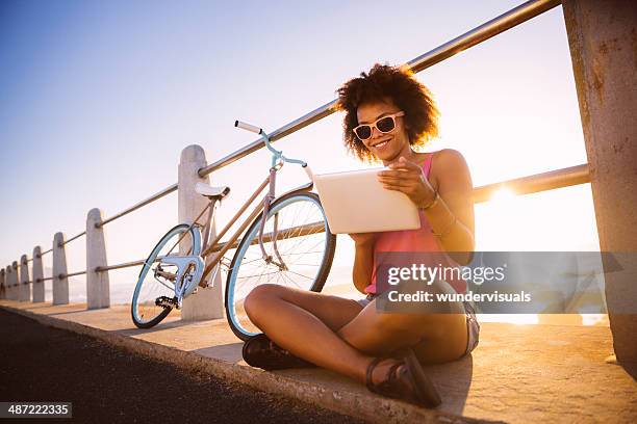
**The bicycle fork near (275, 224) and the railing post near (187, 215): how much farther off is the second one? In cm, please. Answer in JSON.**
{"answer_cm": 83.6}

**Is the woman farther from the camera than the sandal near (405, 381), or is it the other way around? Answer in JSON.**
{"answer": "woman"}

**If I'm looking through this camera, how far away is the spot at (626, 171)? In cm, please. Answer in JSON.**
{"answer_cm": 109.5}

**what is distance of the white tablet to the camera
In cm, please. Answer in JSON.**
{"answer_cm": 108.7}

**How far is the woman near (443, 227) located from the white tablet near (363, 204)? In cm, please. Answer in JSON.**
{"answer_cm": 23.8}

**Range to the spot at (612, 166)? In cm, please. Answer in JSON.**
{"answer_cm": 111.7}

